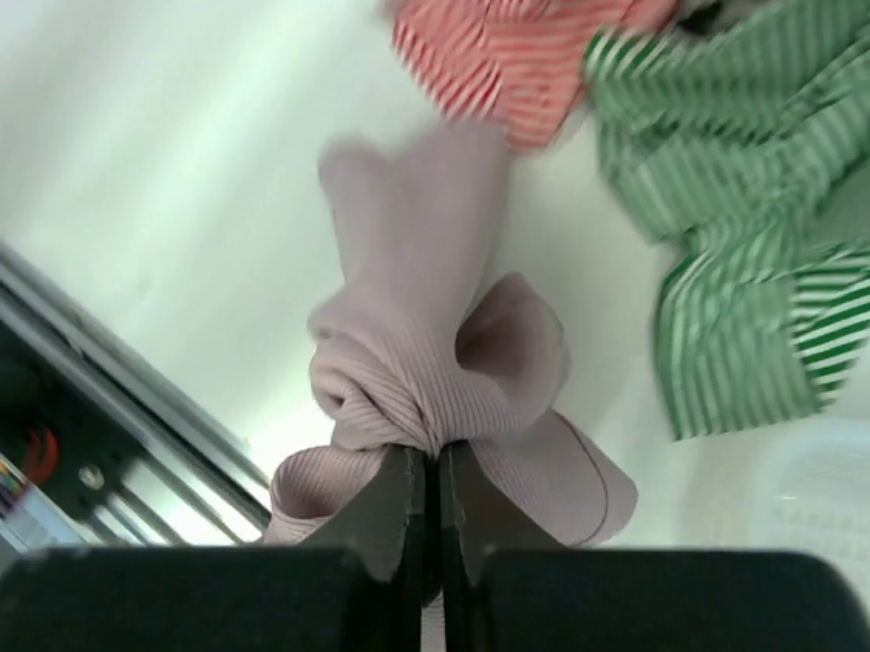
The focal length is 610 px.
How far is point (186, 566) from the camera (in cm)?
3.4
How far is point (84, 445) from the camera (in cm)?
43.6
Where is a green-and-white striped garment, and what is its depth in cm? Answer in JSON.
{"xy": [765, 147], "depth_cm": 35.7}
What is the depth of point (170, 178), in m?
0.458
